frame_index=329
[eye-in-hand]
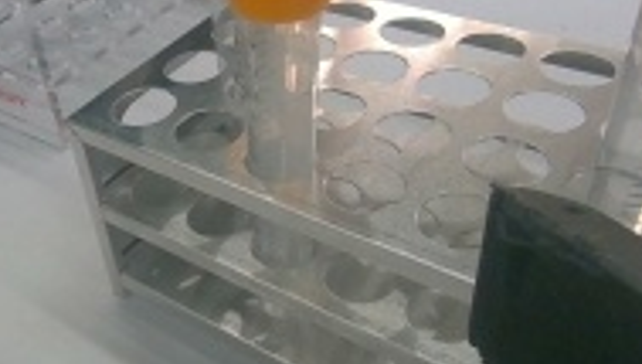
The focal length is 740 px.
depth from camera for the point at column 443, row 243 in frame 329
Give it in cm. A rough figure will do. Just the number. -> 16
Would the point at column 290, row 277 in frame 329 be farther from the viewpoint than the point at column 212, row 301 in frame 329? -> No
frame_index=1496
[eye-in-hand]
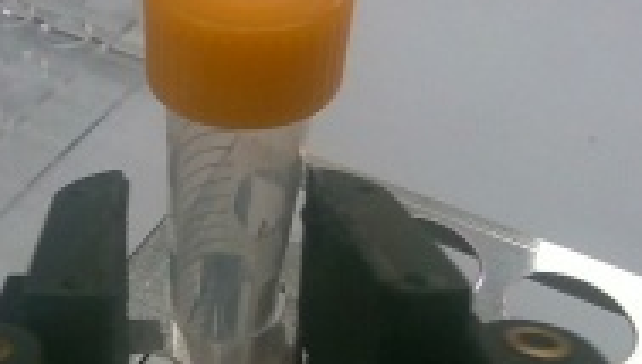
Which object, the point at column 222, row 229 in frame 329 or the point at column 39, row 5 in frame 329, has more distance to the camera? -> point at column 39, row 5 in frame 329
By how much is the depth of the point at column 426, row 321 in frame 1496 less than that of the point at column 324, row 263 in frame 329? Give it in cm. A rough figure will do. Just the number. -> 12
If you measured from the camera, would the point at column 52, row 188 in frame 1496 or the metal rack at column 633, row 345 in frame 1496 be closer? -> metal rack at column 633, row 345 in frame 1496
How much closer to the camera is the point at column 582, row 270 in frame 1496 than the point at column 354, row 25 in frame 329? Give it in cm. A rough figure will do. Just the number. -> 12
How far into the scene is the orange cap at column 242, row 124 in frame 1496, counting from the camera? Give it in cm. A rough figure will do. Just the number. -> 7
